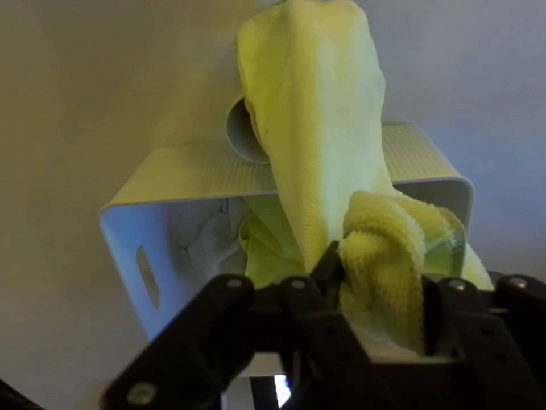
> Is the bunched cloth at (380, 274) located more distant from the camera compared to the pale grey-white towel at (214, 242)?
no
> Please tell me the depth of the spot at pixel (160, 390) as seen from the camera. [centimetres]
Looks like 8.4 cm.
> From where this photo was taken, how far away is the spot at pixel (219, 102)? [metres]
It's about 0.532 m away.
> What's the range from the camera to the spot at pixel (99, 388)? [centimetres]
Estimated at 87.1 cm.
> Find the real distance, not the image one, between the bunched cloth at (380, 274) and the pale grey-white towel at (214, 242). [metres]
Estimated: 0.475 m.
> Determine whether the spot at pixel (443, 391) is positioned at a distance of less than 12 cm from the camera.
yes
